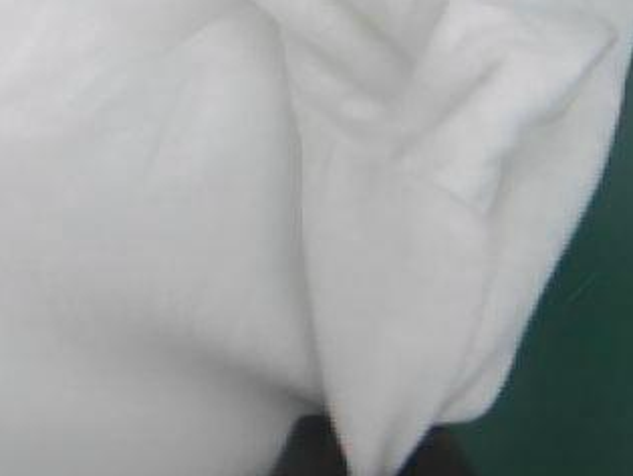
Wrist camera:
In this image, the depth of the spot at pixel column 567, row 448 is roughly 26.7 centimetres.
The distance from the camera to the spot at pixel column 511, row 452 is 27.0 centimetres.
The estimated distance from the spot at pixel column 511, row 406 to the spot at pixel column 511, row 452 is 1.3 centimetres.
